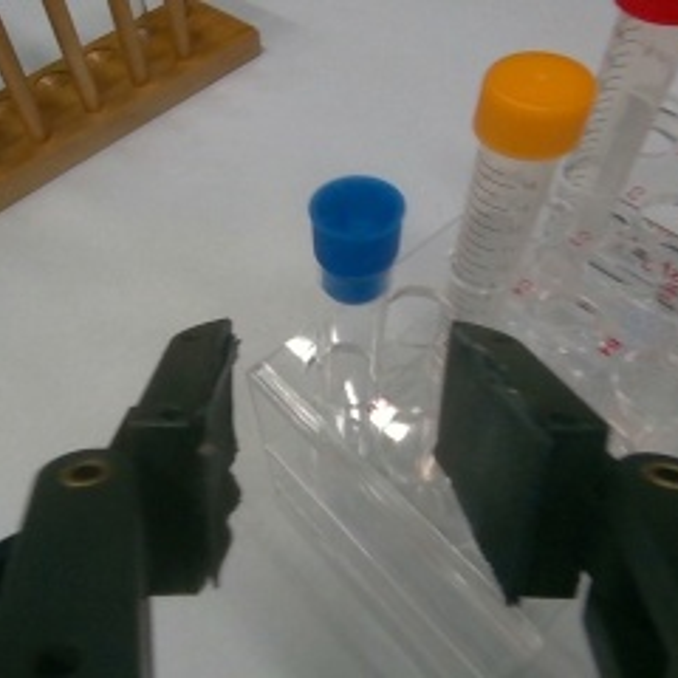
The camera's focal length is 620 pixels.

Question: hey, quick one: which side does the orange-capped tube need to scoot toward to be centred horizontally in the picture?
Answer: left

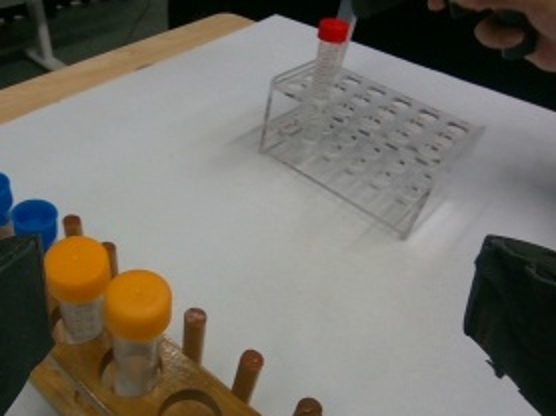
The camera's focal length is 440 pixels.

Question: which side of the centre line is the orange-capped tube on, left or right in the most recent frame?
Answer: left

